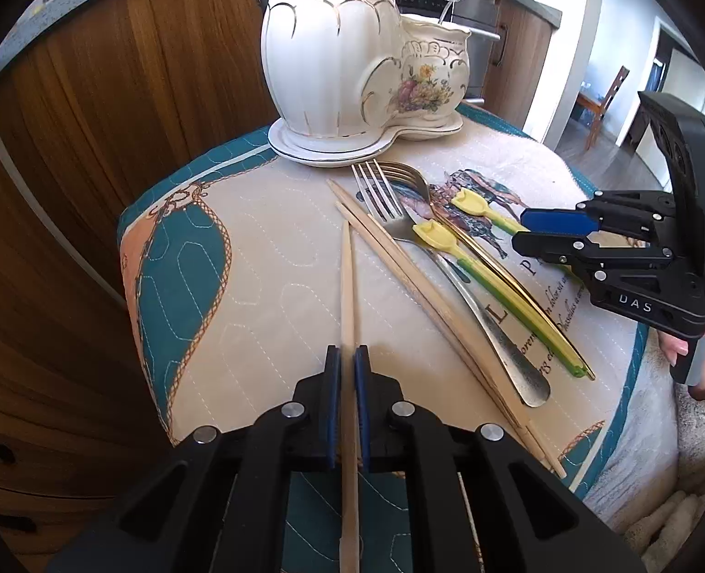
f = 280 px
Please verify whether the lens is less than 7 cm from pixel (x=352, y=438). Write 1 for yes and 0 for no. 0
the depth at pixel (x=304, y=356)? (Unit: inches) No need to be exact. 5 in
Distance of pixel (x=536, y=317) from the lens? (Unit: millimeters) 136 mm
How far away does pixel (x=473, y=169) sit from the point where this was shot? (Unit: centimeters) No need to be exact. 21 cm
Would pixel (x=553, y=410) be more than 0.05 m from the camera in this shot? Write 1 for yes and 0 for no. 1
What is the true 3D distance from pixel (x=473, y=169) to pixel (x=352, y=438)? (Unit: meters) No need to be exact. 0.22 m
